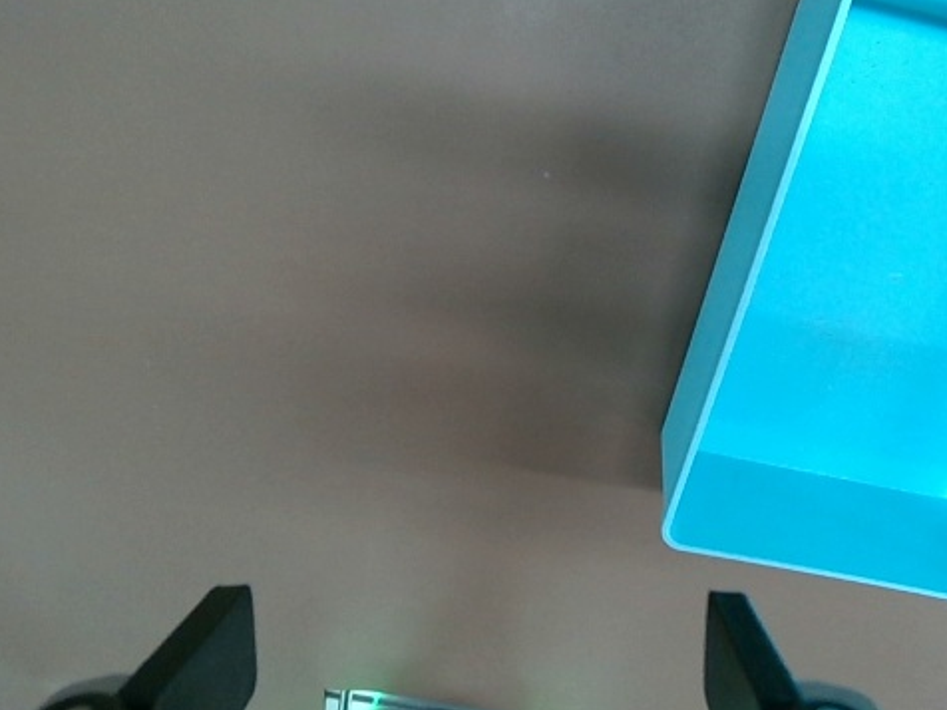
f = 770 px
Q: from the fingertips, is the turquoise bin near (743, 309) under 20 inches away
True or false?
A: true
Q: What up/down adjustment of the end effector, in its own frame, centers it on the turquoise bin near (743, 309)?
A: up: 1.7 inches
